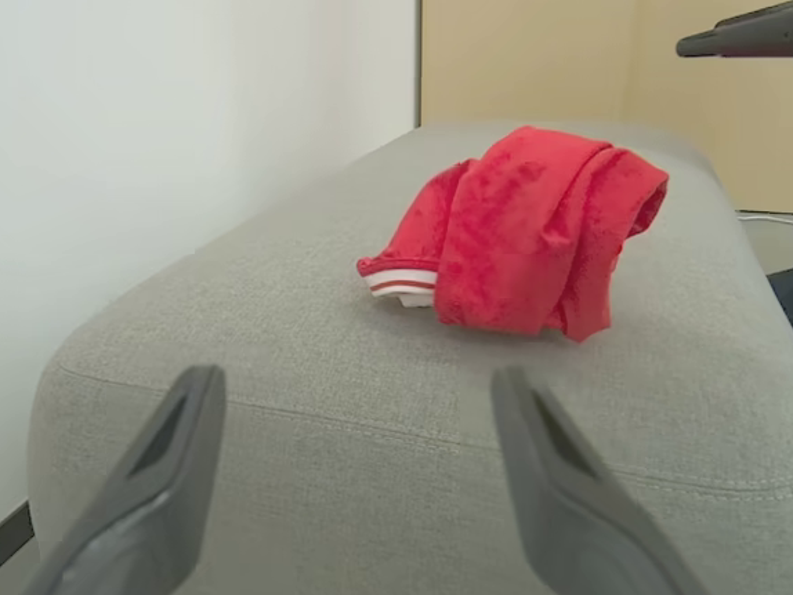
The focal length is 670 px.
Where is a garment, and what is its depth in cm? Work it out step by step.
Position in the image: (516, 228)
Edge pixels: (471, 326), (551, 131)
Size in the image = √((551 - 471)² + (326 - 131)²) = 211 px
True size ≈ 12.0 cm
Distance from the camera = focal length · true size / size in the image = 670 · 12.0 / 211 = 38.1 cm
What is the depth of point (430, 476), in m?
0.366
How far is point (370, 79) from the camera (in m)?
1.612
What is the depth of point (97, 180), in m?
0.793
